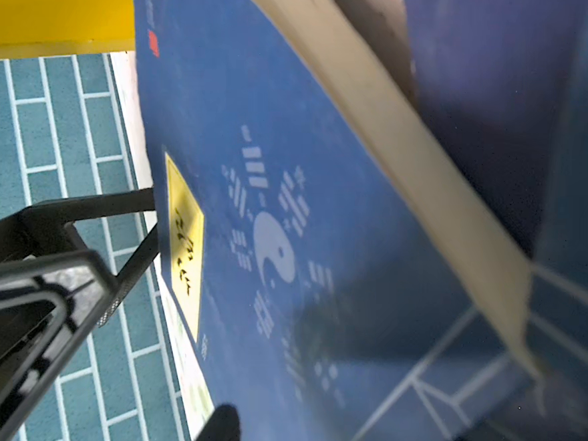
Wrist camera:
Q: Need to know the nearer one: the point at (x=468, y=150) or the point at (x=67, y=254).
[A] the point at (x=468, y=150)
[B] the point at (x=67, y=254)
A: A
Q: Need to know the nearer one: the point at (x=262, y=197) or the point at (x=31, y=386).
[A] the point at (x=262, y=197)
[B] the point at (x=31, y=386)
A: A
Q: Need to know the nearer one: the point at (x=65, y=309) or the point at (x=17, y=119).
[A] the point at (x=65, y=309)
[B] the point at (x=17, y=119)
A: A
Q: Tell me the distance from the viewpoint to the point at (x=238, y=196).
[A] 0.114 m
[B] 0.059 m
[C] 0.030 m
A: A
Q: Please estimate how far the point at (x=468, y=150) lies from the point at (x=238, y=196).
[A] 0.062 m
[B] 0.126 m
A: A
